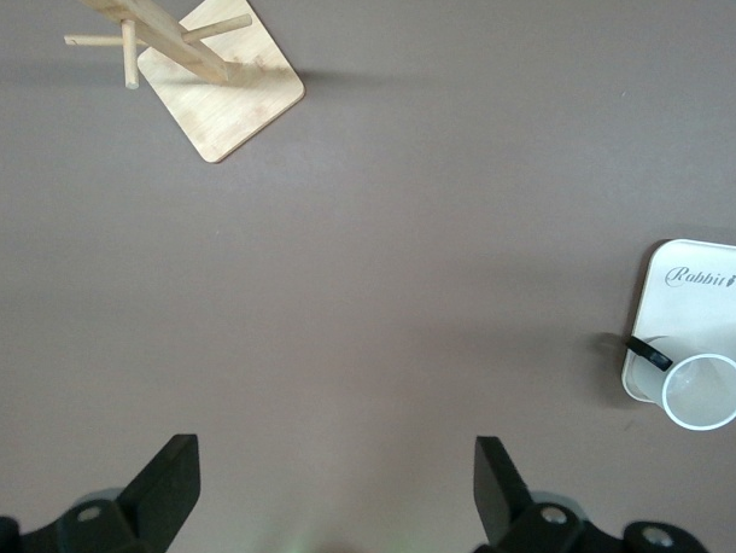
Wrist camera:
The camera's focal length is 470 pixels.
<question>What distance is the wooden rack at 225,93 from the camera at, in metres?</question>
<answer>Estimated at 0.593 metres.</answer>
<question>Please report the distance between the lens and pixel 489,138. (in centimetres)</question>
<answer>That's 59.4 centimetres.</answer>
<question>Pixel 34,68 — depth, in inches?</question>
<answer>I'd estimate 24.0 inches.</answer>
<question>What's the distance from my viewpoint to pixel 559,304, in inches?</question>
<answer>Around 24.5 inches.</answer>
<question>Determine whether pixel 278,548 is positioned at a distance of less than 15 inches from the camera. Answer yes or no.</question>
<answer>no</answer>
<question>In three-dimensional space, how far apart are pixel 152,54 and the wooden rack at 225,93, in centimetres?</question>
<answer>Estimated: 10.3 centimetres.</answer>
